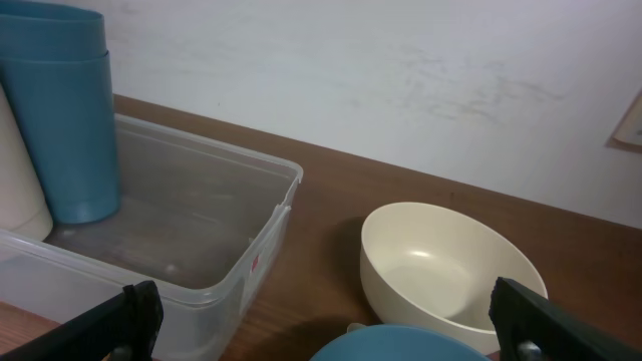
**In which lateral direction, left or right, does the container @ (191, 237) sit relative to the gripper?**
Hmm, left.

**In which lateral direction, left or right, does the blue cup @ (58, 90) sit relative to the gripper?**
Hmm, left.

**If the hand keeps moving straight where it points, how far until the fingertips are level with the blue cup @ (58, 90) (centimeters)?**
Around 19.6 centimetres to go.

**What's the approach distance from the fingertips to the container @ (191, 237) (centimeters)?**
22.5 centimetres along the approach axis.

